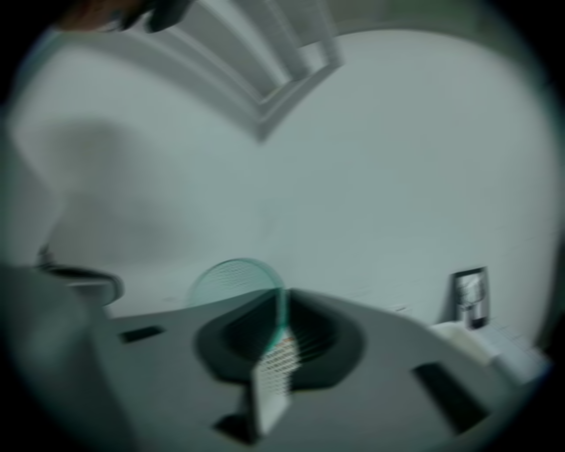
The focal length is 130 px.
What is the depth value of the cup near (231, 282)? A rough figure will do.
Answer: 12 cm
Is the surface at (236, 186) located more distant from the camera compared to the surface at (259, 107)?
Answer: nope
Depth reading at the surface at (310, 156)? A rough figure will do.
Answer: 51 cm
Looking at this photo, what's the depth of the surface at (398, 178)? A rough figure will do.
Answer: 35 cm
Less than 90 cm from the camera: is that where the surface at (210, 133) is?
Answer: yep
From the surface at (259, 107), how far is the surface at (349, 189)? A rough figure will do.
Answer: 73 cm
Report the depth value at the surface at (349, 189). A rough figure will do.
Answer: 44 cm
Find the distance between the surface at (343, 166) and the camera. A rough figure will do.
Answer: 45 cm
